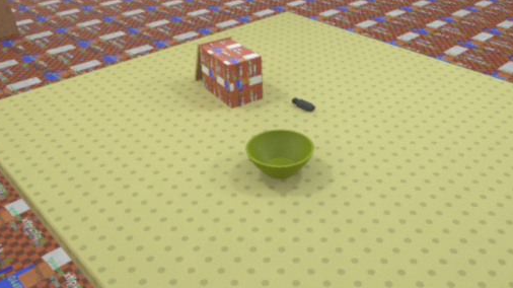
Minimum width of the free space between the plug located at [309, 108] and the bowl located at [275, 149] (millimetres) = 111
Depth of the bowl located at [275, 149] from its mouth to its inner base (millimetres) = 30
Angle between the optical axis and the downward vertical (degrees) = 57
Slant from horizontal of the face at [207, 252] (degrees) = 0
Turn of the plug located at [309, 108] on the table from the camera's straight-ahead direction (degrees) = 42
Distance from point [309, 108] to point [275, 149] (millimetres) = 128
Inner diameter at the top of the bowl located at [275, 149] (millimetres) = 79
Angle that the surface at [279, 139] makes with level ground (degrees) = 60
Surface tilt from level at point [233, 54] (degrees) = 0
